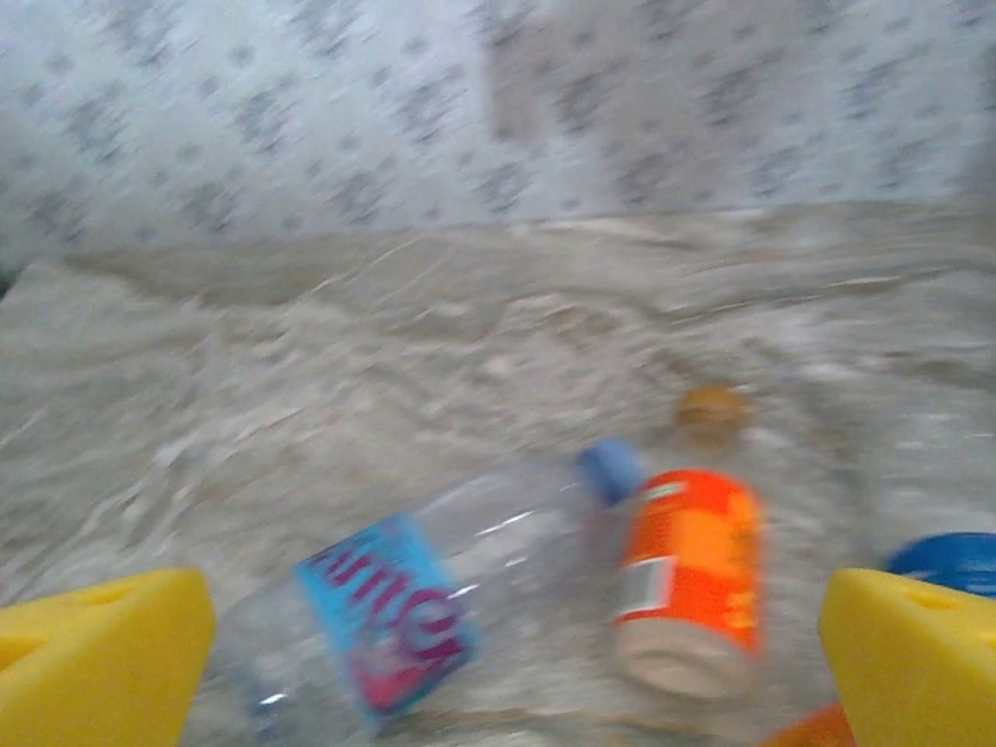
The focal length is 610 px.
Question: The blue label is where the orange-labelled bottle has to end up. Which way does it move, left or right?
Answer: left

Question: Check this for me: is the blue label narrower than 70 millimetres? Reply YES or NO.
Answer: YES

